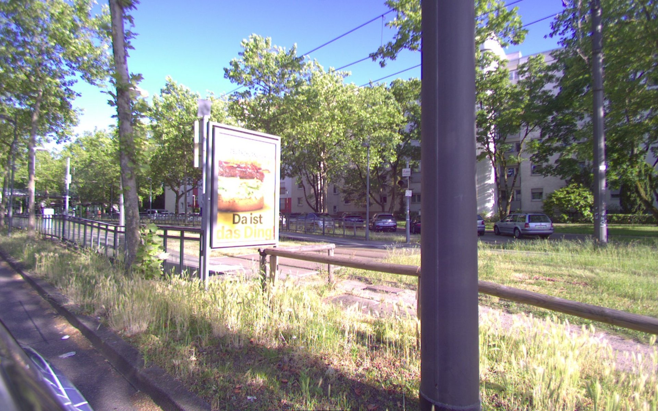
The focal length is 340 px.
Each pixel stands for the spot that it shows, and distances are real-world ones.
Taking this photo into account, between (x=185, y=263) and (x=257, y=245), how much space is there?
3.97 meters

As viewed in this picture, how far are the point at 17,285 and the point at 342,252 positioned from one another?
28.3ft

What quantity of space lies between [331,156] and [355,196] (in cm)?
1802

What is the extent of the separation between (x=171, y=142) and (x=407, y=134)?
24932mm

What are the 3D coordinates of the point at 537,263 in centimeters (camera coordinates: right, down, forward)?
(564, 152, 902)

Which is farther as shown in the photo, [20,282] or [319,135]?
[319,135]

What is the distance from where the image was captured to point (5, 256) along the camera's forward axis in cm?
1033

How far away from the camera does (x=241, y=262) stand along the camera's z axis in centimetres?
951

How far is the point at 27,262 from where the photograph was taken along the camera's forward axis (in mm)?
8505

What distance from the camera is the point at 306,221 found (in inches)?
757

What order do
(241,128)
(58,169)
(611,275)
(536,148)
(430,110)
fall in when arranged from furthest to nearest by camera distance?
(58,169)
(536,148)
(611,275)
(241,128)
(430,110)

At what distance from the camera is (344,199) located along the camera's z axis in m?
46.8

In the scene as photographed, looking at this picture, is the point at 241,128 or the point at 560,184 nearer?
the point at 241,128

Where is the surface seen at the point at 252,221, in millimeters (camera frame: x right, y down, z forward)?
(-1217, 290, 5830)

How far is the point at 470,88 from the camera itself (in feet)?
6.31

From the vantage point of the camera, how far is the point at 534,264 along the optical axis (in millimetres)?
8831

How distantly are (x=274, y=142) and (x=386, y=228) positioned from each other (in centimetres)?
2062

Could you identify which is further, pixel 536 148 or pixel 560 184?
pixel 560 184

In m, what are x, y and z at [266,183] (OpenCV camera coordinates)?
(-1.03, -0.37, 6.11)

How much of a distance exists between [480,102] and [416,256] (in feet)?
29.5

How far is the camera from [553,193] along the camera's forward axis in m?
34.1

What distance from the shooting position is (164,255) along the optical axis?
5447 mm

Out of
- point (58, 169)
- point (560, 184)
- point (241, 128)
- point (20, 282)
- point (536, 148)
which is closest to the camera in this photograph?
point (241, 128)
